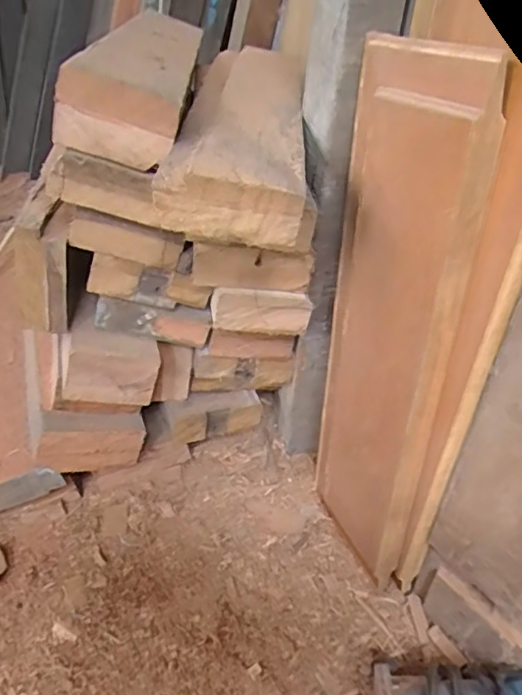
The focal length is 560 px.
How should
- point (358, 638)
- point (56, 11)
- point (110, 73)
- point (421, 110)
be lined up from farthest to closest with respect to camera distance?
point (56, 11), point (358, 638), point (110, 73), point (421, 110)

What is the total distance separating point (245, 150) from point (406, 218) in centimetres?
16.2

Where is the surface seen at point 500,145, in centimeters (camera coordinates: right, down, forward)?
(18.2, -15.4, 42.8)

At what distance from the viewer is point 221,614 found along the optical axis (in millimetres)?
715

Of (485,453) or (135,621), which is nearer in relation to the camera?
(485,453)

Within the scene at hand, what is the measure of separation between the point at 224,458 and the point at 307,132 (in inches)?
19.54

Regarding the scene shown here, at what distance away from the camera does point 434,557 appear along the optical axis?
2.226ft

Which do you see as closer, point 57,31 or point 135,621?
point 135,621

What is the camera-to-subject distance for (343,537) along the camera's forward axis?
77.1 cm

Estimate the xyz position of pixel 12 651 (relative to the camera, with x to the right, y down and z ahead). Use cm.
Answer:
(-31.0, 37.9, 69.8)

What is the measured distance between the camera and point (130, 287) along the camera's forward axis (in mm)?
655

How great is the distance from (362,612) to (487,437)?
1.009 feet

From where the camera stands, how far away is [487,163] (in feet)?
1.415

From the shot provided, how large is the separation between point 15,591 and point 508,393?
67.1 cm

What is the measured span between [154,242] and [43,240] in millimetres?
116

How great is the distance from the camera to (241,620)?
0.711 meters

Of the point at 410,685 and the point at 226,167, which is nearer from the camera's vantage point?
the point at 226,167

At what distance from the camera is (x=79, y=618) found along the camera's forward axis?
720mm

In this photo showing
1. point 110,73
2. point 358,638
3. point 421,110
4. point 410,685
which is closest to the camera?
point 421,110

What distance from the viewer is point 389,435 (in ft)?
1.961

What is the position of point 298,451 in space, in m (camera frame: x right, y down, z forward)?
(0.060, 0.166, 0.892)

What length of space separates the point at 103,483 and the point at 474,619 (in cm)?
54.4

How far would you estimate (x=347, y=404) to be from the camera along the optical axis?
68.6 centimetres
